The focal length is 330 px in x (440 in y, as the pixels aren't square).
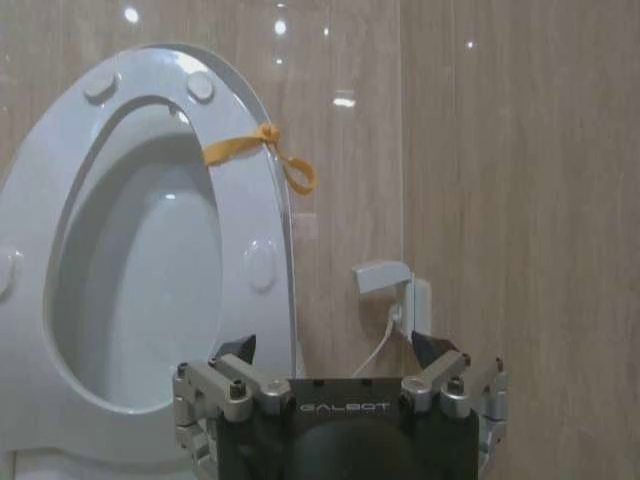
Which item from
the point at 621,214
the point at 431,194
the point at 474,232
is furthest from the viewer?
the point at 431,194

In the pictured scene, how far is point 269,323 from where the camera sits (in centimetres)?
38.8

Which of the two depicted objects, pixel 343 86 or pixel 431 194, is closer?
pixel 431 194

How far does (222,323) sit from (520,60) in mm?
471

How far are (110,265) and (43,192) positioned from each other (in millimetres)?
102

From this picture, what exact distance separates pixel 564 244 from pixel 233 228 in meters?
0.397

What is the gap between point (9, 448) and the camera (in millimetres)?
368

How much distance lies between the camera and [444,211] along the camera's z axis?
2.156 feet

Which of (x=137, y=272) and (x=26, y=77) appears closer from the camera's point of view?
(x=137, y=272)

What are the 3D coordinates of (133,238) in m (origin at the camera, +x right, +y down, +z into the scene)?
(-0.280, -0.007, 0.475)

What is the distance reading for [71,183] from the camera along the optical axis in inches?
15.93

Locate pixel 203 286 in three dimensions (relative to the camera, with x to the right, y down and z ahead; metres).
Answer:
(-0.177, 0.046, 0.475)

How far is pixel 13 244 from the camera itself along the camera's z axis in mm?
382

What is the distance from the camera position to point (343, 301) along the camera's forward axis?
790 millimetres

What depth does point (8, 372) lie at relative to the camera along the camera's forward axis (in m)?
0.364

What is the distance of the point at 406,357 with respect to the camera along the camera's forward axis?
2.547 ft

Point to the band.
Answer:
(255, 145)

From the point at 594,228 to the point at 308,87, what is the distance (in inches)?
24.92
